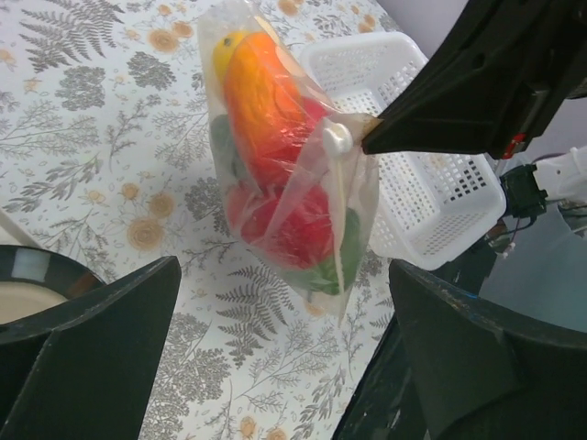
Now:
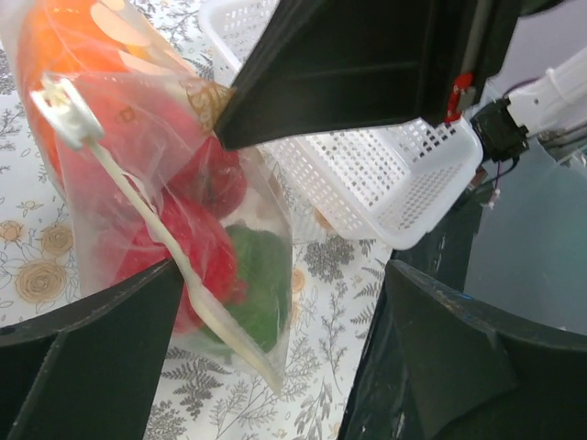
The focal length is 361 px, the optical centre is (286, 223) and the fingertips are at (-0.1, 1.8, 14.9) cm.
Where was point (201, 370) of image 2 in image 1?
[248, 332]
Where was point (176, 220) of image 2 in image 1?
[311, 202]
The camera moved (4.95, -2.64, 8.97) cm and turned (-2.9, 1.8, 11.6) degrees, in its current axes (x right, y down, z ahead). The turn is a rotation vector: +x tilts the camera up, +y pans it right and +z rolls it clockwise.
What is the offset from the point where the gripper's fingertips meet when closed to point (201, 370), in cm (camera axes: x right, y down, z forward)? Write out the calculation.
Match in image 1: (248, 332)
Lens distortion: small
With the camera's turn undone = (248, 332) rotated by (2.9, -1.8, -11.6) degrees = (258, 319)
Shift in x = 258 - 201 = 57 px
Pixels from centre = 258 - 286 = -28 px
Depth = (focal length * move right - pixels from centre * move ahead) / shift = (361 * 4.95 - (-28) * 8.97) / 57 = (1786.95 - (-251.16)) / 57 = 2038.11 / 57 = 35.8 cm
Right of the camera = (x - centre x) * depth / focal length = (201 - 286) * 35.8 / 361 = -8.4 cm
Down from the camera = (y - centre y) * depth / focal length = (370 - 223) * 35.8 / 361 = 14.6 cm
Offset = (right, down, depth) - fingertips = (-8.4, 14.6, 35.8) - (-0.1, 1.8, 14.9) = (-8.3, 12.8, 20.9) cm
Between the fingers? no
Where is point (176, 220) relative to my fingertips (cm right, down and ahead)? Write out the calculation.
Match in image 1: (311, 202)
Lens distortion: small
With the camera's turn undone = (311, 202) rotated by (2.9, -1.8, -11.6) degrees = (293, 180)
Shift in x = 293 - 176 = 117 px
Pixels from centre = 293 - 286 = 7 px
Depth = (focal length * move right - pixels from centre * move ahead) / shift = (361 * 4.95 - 7 * 8.97) / 117 = (1786.95 - 62.79) / 117 = 1724.16 / 117 = 14.7 cm
Right of the camera = (x - centre x) * depth / focal length = (176 - 286) * 14.7 / 361 = -4.5 cm
Down from the camera = (y - centre y) * depth / focal length = (220 - 223) * 14.7 / 361 = -0.1 cm
Offset = (right, down, depth) - fingertips = (-4.5, -0.1, 14.7) - (-0.1, 1.8, 14.9) = (-4.4, -1.9, -0.2) cm
Between the fingers? maybe
